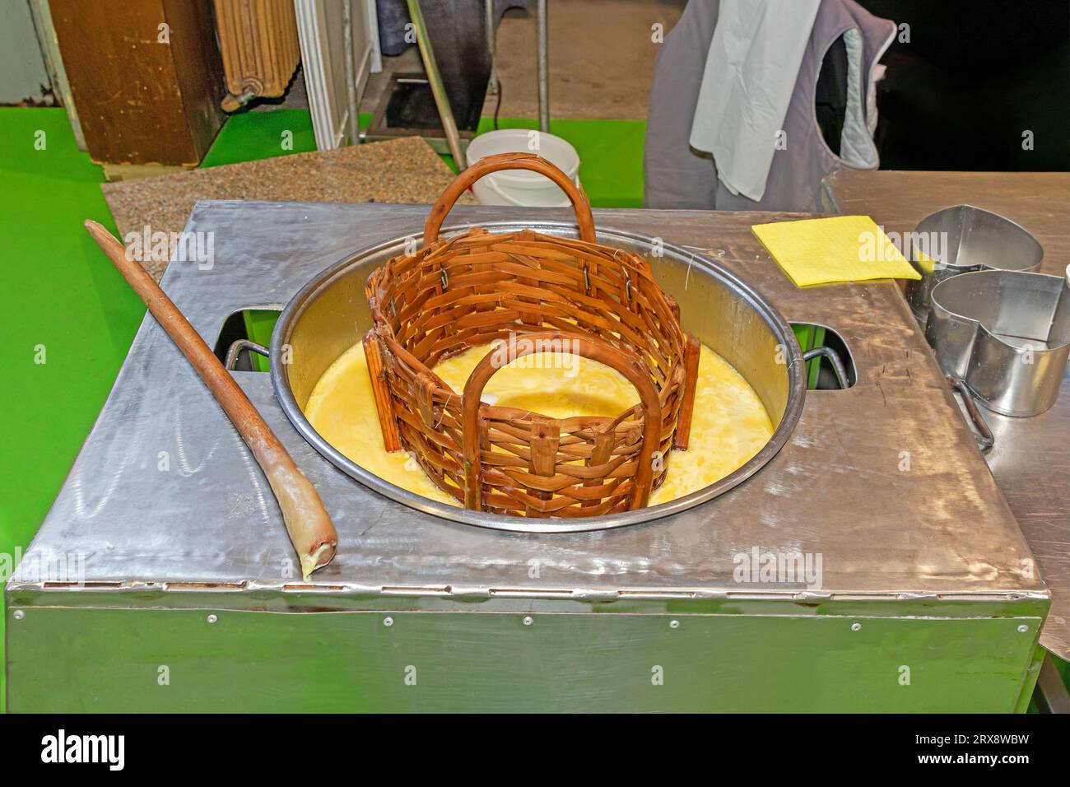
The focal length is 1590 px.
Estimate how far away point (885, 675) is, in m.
1.30
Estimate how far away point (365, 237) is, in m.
1.62
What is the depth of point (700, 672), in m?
1.30
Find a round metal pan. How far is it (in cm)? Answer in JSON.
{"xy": [673, 269], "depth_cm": 161.5}
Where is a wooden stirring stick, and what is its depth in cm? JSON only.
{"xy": [239, 413], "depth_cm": 135.4}
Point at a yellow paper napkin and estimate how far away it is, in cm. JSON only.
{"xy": [834, 251], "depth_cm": 161.0}
